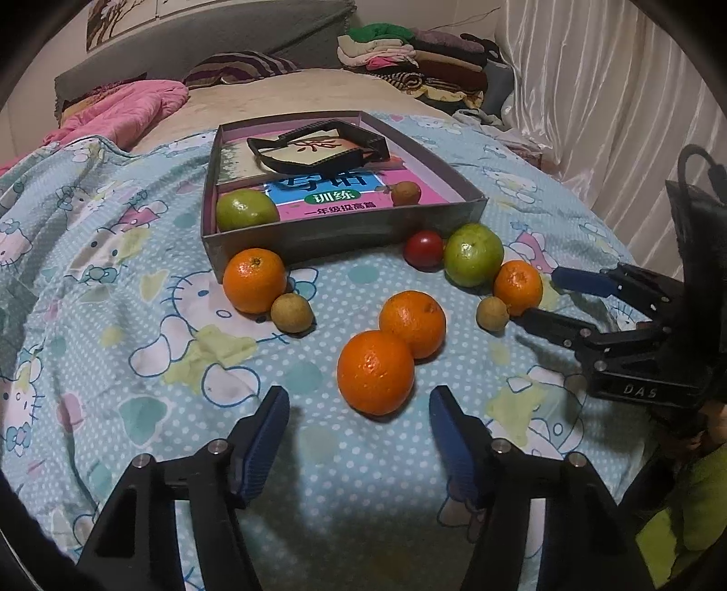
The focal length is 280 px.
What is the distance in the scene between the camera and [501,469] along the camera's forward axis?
6.4 centimetres

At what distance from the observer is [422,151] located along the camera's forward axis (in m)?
0.276

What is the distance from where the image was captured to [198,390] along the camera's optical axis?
11.8cm

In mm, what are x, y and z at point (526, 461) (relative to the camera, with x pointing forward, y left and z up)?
(65, -50, -43)

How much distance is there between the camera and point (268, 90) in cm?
65.5

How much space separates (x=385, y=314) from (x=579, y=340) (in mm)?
115

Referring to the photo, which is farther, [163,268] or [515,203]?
[515,203]

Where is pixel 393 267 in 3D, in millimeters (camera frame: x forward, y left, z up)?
(196, -23, 36)

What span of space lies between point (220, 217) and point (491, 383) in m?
0.199

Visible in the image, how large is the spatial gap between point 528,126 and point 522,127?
1.84 inches

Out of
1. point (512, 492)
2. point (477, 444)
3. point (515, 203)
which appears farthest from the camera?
point (515, 203)

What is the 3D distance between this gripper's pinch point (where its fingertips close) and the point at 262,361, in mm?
54

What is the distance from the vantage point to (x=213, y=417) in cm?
11.2

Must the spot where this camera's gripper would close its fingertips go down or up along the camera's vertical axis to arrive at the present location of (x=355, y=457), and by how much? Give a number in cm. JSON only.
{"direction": "down", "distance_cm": 2.8}

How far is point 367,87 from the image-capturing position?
0.736 metres

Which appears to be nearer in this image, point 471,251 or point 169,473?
point 169,473

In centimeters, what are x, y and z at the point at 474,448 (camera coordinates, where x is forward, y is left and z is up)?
(7.5, -3.5, -4.1)

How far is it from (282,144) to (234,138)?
4.49 inches

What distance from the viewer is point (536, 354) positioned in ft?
0.540

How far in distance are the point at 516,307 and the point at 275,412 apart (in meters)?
0.167

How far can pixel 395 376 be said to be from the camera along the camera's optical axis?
124mm

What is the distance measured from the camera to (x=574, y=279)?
17.8cm

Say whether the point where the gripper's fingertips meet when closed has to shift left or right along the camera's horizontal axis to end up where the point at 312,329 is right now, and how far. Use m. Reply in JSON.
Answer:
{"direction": "left", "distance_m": 0.028}

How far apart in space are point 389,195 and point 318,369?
185 millimetres

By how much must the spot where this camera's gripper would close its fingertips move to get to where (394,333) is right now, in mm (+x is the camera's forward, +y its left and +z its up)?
(13, -17, 27)

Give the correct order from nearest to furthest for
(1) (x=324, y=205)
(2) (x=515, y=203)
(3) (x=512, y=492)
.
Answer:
1. (3) (x=512, y=492)
2. (1) (x=324, y=205)
3. (2) (x=515, y=203)

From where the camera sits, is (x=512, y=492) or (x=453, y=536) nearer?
(x=512, y=492)
